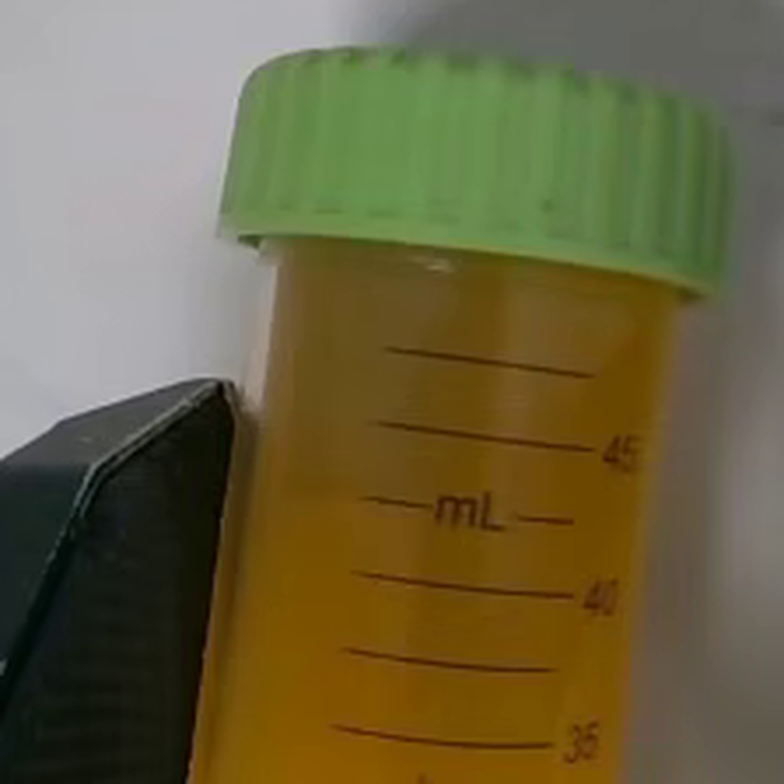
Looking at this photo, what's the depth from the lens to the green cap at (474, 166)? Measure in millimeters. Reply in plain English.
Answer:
90 millimeters.
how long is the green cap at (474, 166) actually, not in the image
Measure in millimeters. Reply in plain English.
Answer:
It's 36 millimeters long.
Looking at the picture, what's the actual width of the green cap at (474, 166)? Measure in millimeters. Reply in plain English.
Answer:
Around 13 millimeters, I'd say.
